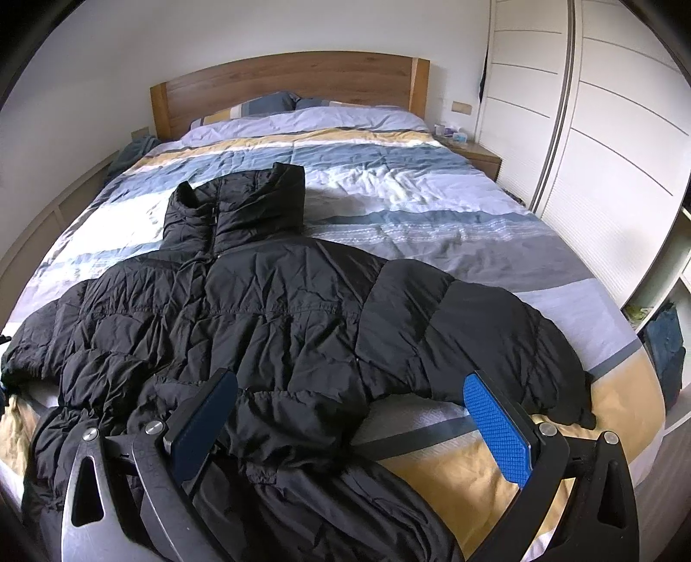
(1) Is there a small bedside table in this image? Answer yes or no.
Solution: Yes.
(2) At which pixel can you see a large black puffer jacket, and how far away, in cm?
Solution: (x=276, y=320), 31.2 cm
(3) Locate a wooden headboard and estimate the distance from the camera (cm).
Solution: (x=285, y=82), 119.3 cm
